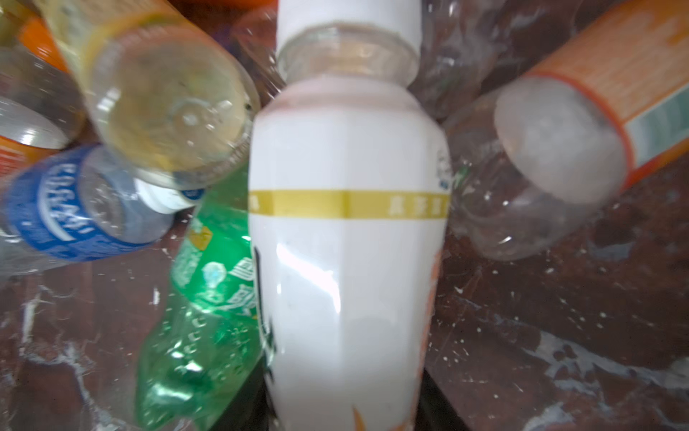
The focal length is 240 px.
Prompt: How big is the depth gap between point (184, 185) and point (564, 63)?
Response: roughly 1.2 inches

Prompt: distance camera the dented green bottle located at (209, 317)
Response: roughly 4.1 inches

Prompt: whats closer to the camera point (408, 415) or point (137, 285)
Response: point (408, 415)

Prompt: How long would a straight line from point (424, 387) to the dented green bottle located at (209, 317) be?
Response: roughly 3.4 inches

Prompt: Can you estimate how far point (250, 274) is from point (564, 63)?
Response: roughly 5.5 inches

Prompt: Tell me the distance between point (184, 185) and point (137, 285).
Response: roughly 5.0 inches

